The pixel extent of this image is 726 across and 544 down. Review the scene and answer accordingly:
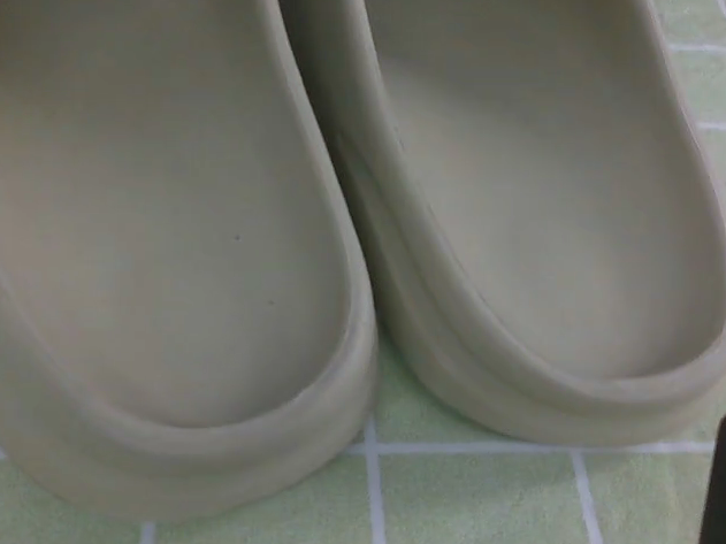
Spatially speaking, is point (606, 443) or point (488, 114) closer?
point (606, 443)

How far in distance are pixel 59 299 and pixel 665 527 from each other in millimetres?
143

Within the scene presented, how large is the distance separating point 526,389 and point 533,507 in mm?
27

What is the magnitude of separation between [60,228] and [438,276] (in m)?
0.090

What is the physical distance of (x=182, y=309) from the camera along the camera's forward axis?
23.5 centimetres

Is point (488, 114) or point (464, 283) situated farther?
point (488, 114)

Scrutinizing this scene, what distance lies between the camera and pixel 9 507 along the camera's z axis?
0.709 ft

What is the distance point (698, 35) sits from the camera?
1.190 feet

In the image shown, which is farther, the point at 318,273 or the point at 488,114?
the point at 488,114

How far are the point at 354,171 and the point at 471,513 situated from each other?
8.6cm

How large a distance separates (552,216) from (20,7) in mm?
159

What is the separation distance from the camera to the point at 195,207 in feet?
0.829

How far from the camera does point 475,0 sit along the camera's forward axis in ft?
1.057

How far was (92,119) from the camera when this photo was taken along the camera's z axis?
271 mm

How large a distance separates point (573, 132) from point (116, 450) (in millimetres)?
154

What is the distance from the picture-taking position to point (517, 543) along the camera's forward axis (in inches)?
8.83

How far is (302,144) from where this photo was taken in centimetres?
24.7

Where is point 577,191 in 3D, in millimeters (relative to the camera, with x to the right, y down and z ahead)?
(56, -21, 270)

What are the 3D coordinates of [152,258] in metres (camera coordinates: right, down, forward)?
(-0.049, -0.003, 0.244)

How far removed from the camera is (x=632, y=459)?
9.52 inches

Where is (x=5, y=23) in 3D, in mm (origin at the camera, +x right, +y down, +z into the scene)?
(-98, -69, 287)
